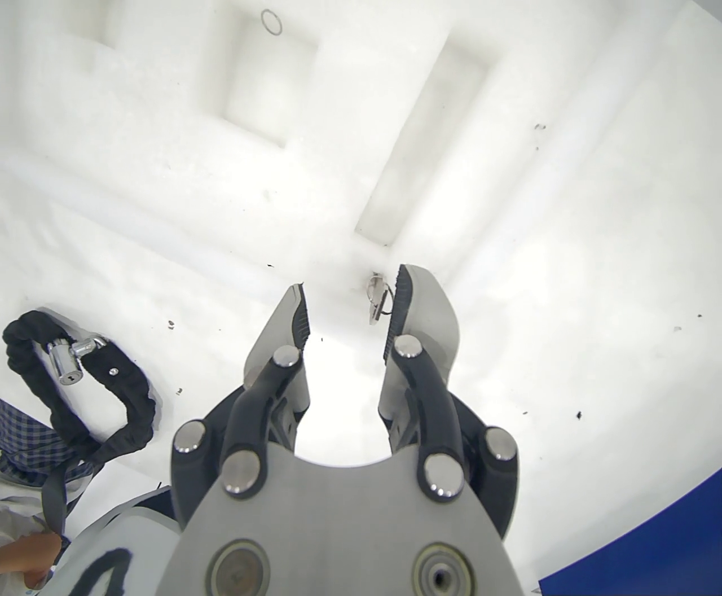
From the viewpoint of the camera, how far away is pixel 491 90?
0.110 meters

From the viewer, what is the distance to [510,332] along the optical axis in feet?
0.621

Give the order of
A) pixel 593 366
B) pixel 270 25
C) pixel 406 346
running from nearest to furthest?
pixel 406 346
pixel 270 25
pixel 593 366

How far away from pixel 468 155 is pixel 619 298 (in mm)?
148

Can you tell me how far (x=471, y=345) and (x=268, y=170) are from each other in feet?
0.586

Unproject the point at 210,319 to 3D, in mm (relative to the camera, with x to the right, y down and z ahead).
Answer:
(-119, 27, 223)

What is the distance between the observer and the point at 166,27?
0.389 ft

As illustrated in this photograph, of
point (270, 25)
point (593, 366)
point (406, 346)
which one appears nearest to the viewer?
point (406, 346)

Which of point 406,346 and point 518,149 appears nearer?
point 406,346

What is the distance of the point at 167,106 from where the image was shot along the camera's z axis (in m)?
0.133

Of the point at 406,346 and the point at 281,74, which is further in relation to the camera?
the point at 281,74

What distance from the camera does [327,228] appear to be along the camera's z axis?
0.481 ft

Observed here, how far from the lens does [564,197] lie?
149mm

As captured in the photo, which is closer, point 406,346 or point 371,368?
point 406,346

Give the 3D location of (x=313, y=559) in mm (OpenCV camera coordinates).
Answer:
(-7, 48, 45)

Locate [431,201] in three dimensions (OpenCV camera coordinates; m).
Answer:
(0.039, -0.043, 0.133)

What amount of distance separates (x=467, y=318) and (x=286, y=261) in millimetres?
130

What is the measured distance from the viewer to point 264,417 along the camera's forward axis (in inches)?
2.67

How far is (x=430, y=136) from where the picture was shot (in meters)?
0.123

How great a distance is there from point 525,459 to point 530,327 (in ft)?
0.486

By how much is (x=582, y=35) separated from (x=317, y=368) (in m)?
0.250

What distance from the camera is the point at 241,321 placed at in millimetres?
219

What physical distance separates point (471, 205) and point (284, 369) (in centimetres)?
11.3
